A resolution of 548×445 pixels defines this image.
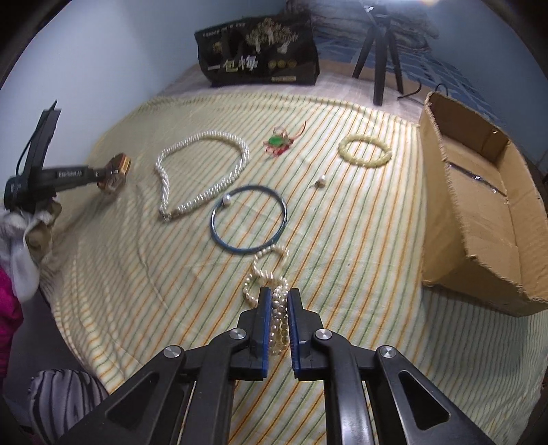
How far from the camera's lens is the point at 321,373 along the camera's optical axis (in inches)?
2.41

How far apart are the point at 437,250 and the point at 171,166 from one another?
299 mm

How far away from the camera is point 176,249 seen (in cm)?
18.4

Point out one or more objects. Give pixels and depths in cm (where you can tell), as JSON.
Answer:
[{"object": "blue bangle", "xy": [249, 219]}, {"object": "pearl bracelet", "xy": [271, 274]}, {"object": "striped cloth", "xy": [343, 246], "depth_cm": 16.4}]

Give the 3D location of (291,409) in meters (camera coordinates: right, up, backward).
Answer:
(0.012, -0.123, -0.113)

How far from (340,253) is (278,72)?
35.2 centimetres

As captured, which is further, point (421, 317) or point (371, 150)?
point (371, 150)

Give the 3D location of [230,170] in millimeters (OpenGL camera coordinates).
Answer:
(-50, 74, -221)

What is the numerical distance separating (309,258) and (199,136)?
229 millimetres

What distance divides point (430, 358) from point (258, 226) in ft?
0.609

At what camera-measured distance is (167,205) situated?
0.688ft

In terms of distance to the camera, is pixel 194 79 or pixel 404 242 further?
pixel 194 79

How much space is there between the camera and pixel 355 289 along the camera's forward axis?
0.147m

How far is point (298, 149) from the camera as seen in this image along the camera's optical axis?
221mm

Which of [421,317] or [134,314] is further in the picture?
[134,314]

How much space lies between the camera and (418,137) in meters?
0.218

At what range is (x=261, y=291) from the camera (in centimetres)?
11.7

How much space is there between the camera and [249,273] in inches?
6.47
